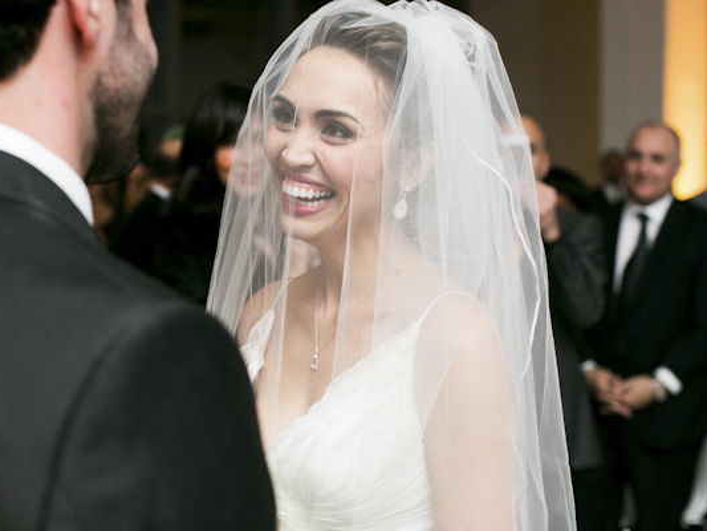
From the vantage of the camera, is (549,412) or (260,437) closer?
(260,437)

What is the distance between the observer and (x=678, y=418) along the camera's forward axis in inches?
138

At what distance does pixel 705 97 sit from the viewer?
21.9ft

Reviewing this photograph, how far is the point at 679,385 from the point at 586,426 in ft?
2.76

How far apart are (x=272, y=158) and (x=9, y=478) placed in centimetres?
118

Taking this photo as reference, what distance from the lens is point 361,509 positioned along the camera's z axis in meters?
1.57

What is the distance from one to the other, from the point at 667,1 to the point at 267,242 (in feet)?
17.5

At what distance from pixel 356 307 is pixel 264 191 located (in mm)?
341

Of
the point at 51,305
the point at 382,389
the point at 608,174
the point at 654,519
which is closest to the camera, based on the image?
the point at 51,305

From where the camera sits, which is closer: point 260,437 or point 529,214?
point 260,437

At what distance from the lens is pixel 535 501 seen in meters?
1.58

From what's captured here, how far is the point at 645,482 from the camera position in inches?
139

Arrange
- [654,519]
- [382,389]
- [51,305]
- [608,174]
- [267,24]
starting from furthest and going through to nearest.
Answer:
[267,24]
[608,174]
[654,519]
[382,389]
[51,305]

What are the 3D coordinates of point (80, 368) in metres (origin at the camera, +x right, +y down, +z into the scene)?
(-0.20, 0.08, 0.66)

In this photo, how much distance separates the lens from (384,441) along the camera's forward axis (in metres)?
1.56

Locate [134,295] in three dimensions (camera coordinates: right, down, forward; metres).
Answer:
(-0.17, 0.02, 0.69)

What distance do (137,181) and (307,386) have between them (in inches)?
120

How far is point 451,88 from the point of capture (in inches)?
65.1

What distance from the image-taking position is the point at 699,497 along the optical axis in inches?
156

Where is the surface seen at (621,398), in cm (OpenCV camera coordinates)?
(104, 52, 345)

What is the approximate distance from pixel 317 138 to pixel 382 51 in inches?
8.0

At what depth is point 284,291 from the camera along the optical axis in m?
1.91

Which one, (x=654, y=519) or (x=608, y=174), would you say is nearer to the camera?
(x=654, y=519)
